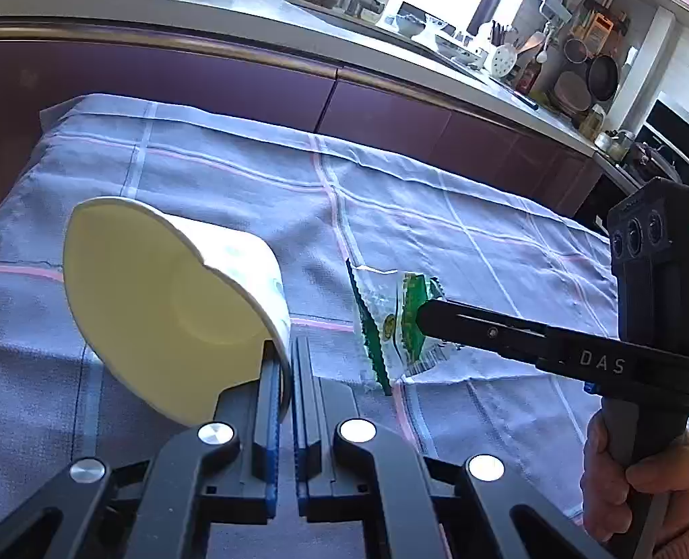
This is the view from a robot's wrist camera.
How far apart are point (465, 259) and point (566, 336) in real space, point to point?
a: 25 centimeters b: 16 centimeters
a
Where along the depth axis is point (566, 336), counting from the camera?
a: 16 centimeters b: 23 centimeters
a
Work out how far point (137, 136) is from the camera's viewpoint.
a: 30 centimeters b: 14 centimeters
a
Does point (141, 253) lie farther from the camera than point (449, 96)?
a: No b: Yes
a
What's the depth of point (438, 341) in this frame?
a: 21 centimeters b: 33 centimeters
a
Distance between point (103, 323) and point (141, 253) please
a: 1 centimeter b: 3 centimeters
b
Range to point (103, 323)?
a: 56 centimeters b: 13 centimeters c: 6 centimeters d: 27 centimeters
b
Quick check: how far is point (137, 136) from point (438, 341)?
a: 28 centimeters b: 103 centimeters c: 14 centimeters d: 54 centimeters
a
